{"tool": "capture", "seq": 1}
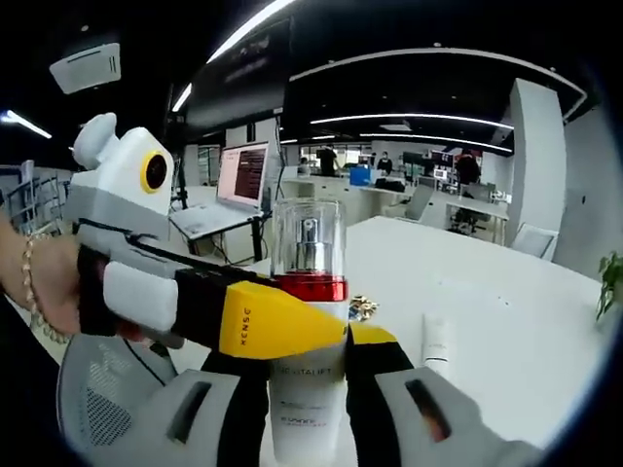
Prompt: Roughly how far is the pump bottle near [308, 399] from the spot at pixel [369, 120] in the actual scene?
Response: Approximately 579cm.

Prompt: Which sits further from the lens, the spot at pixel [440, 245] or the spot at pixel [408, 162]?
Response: The spot at pixel [408, 162].

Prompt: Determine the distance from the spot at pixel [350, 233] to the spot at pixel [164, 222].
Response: Approximately 82cm.

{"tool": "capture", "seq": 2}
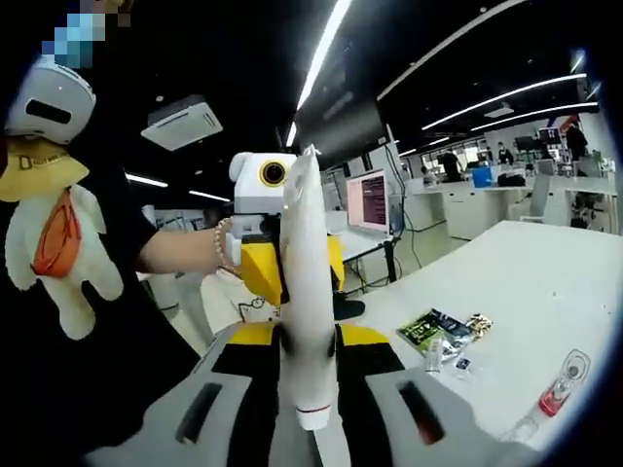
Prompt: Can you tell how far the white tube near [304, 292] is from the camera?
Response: Approximately 9cm.

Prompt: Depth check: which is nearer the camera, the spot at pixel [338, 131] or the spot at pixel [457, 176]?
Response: The spot at pixel [338, 131].

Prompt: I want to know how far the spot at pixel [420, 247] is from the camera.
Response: Approximately 269cm.

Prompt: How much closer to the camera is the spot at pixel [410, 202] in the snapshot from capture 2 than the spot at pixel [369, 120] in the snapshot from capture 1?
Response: 134cm.

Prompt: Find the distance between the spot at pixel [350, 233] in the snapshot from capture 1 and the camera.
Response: Approximately 89cm.

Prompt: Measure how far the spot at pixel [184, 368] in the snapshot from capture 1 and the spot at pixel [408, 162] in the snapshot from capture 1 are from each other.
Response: Approximately 578cm.

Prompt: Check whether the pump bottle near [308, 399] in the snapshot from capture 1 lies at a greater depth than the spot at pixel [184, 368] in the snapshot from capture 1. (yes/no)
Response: No.

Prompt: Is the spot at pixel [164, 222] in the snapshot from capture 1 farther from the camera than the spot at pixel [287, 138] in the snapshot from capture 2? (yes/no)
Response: No.

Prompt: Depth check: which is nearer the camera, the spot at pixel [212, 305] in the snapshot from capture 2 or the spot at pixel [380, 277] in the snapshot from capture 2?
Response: The spot at pixel [212, 305] in the snapshot from capture 2.

